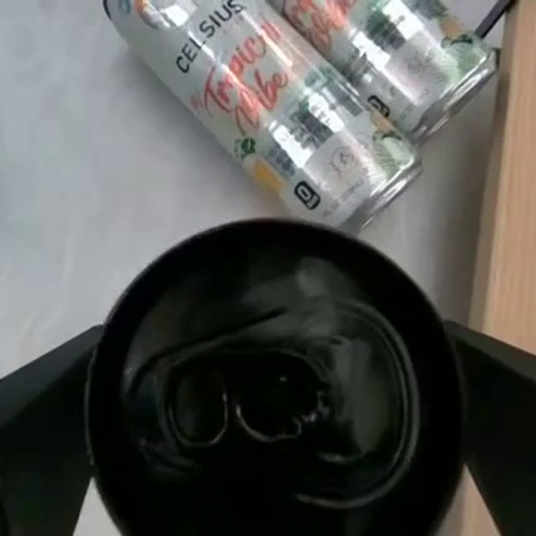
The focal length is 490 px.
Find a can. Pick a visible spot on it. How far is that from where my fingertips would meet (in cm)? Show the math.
Where the fingertips would meet: pixel (273, 349), depth ~ 10.9 cm
Can: pixel (283, 112), depth ~ 18.7 cm
Forward = object depth - fingertip depth = 18.7 - 10.9 = 7.8 cm
Right of the fingertips ~ 1.1 cm
Down from the fingertips ~ -7.8 cm
Distance = sqrt(forward**2 + right**2 + down**2) = sqrt(7.8**2 + 1.1**2 + (-7.8)**2) = 11.1 cm
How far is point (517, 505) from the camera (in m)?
0.08
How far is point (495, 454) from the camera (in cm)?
8.3
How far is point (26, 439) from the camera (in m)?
0.07
